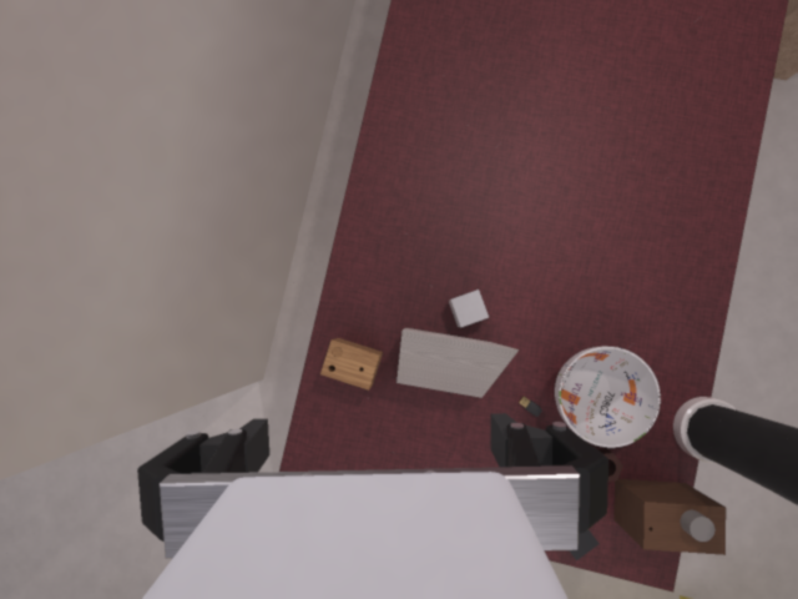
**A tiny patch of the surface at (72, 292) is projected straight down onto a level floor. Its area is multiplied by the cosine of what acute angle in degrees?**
90°

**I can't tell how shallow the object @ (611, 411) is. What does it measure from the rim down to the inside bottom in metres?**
0.063 m

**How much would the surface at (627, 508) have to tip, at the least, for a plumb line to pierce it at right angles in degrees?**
90°

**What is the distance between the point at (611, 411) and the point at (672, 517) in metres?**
0.141 m

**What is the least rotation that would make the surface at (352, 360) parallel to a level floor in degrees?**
0°

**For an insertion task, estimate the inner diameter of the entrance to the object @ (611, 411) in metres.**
0.126 m

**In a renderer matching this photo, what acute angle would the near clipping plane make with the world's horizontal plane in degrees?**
4°

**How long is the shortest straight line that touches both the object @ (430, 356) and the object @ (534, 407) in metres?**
0.054 m

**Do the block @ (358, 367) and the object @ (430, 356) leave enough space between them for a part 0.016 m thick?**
yes

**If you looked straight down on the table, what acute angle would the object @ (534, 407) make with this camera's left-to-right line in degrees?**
37°

